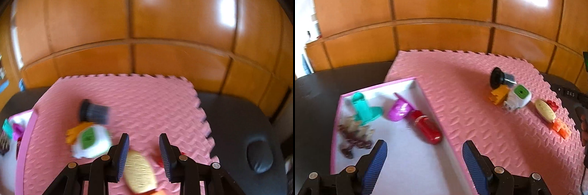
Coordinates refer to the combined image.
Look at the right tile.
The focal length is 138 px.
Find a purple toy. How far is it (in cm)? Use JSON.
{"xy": [398, 111], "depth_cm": 24.6}
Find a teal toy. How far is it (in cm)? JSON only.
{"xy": [365, 110], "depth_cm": 24.2}
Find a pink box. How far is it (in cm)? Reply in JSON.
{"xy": [378, 88], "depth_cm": 30.6}
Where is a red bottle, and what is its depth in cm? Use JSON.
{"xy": [427, 130], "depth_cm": 22.3}
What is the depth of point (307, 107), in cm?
37.0
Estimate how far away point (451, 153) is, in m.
0.194
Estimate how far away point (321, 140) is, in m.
0.267
